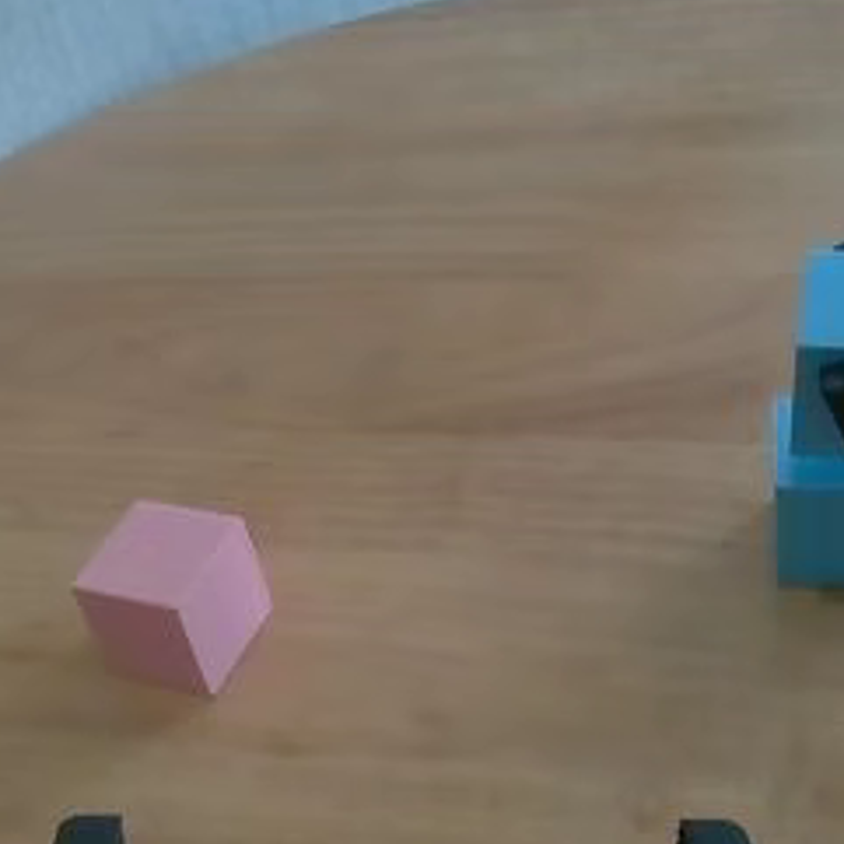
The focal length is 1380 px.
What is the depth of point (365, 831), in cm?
28.1
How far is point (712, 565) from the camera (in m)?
0.316
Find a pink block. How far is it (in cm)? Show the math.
Pixel: (169, 586)
Opposite edges: (124, 670), (223, 517)
Size in the image = sqrt((223 - 124)^2 + (670 - 517)^2) = 182 px
True size ≈ 4.3 cm
Distance from the camera = focal length * true size / size in the image = 1380 * 4.3 / 182 = 32.6 cm
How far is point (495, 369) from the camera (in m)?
0.389
